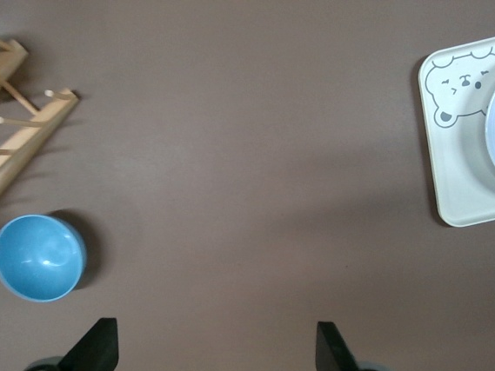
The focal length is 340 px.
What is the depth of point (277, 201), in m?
0.532
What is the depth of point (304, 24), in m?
0.496
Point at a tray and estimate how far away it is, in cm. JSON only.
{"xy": [459, 77], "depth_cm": 50.0}
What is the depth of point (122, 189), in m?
0.536
